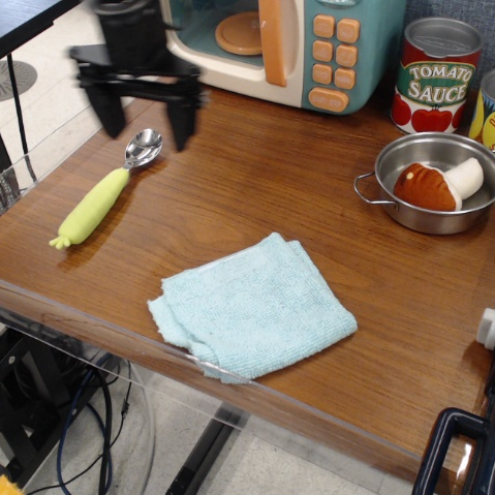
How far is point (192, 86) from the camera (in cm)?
43.3
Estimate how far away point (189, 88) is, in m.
0.434
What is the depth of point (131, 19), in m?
0.398
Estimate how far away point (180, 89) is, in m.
0.434
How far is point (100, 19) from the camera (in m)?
0.406
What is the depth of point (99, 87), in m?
0.449
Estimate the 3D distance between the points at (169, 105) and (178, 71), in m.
0.025
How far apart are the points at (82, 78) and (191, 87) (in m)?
0.082
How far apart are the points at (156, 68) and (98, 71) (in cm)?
5.2
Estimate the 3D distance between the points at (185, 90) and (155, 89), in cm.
2.5
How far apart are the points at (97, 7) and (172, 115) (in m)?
0.084
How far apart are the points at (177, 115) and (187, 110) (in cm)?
0.8
